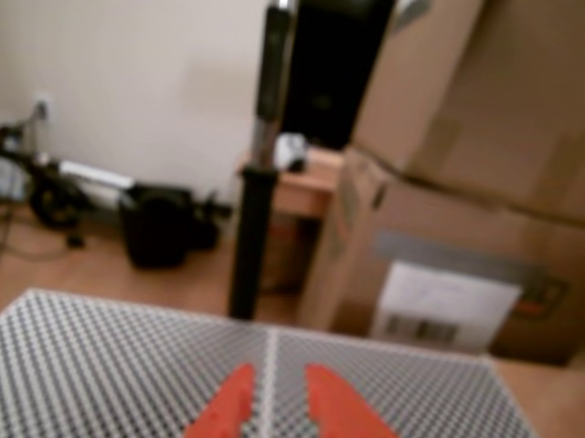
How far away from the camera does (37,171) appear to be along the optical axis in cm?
131.7

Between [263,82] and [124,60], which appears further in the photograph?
[124,60]

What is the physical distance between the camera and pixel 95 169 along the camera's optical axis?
1.454 meters

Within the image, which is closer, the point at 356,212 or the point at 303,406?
the point at 303,406

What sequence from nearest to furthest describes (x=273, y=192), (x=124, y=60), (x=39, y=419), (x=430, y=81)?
(x=39, y=419) < (x=273, y=192) < (x=430, y=81) < (x=124, y=60)

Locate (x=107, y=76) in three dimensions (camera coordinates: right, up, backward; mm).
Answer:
(-740, 595, -1281)

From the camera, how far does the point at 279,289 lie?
4.032ft

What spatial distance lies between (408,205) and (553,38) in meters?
0.275

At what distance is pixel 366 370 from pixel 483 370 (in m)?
0.158

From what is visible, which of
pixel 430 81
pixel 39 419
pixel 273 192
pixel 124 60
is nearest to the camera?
pixel 39 419

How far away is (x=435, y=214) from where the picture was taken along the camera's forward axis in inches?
18.76

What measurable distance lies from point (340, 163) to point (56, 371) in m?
1.136

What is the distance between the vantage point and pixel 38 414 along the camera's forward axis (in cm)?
23.1

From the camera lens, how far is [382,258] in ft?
1.670

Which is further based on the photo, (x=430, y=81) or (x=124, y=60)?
(x=124, y=60)

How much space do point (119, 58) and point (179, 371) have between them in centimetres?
136.5

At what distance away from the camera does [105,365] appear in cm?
27.7

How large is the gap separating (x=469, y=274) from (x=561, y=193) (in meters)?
0.182

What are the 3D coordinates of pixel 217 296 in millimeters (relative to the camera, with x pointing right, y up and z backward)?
(-270, -267, -1163)

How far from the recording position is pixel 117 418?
243mm

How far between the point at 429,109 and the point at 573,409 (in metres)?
0.412

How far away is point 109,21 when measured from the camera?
1.187 metres

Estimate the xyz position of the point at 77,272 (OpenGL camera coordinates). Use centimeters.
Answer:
(-75.6, -17.4, -112.6)
